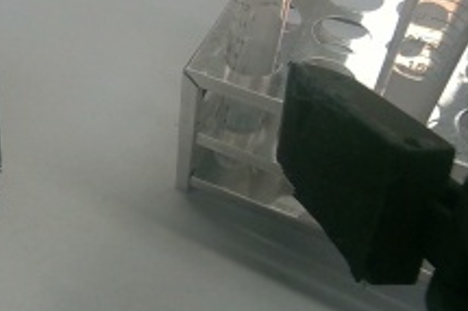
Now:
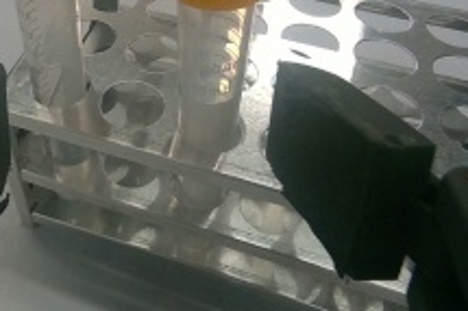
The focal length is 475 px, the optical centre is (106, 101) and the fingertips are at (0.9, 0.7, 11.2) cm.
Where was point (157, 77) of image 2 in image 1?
[344, 57]
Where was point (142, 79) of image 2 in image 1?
[333, 57]
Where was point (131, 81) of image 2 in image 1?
[323, 58]
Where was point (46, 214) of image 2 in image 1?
[205, 179]
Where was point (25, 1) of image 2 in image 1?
out of view
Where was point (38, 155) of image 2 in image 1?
[215, 121]
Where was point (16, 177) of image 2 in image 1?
[189, 140]
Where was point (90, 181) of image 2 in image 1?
[263, 149]
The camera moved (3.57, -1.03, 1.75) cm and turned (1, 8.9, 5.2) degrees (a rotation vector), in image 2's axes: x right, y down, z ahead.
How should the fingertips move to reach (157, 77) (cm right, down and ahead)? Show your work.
In image 1: (344, 57)
Lens distortion: small
With the camera's turn undone = (344, 57) rotated by (-1, -8.9, -5.2) degrees = (253, 51)
Parallax in x = 253 - 157 = 96 px
Pixels from centre = 253 - 106 = 147 px
Depth = (focal length * move right - pixels from centre * move ahead) / parallax = (475 * 3.57 - 147 * 1.75) / 96 = (1695.75 - 257.25) / 96 = 1438.5 / 96 = 15.0 cm
Right of the camera = (x - centre x) * depth / focal length = (157 - 106) * 15.0 / 475 = 1.6 cm
Down from the camera = (y - centre y) * depth / focal length = (77 - 101) * 15.0 / 475 = -0.8 cm
Offset = (right, down, depth) - fingertips = (1.6, -0.8, 15.0) - (0.9, 0.7, 11.2) = (0.7, -1.5, 3.8) cm
Is that point where the fingertips would close? no
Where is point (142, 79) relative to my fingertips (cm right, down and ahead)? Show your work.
In image 1: (333, 57)
Lens distortion: small
With the camera's turn undone = (333, 57) rotated by (-1, -8.9, -5.2) degrees = (244, 52)
Parallax in x = 244 - 142 = 102 px
Pixels from centre = 244 - 106 = 138 px
Depth = (focal length * move right - pixels from centre * move ahead) / parallax = (475 * 3.57 - 138 * 1.75) / 102 = (1695.75 - 241.5) / 102 = 1454.25 / 102 = 14.3 cm
Right of the camera = (x - centre x) * depth / focal length = (142 - 106) * 14.3 / 475 = 1.1 cm
Down from the camera = (y - centre y) * depth / focal length = (79 - 101) * 14.3 / 475 = -0.7 cm
Offset = (right, down, depth) - fingertips = (1.1, -0.7, 14.3) - (0.9, 0.7, 11.2) = (0.2, -1.4, 3.1) cm
Is that point where the fingertips would close? no
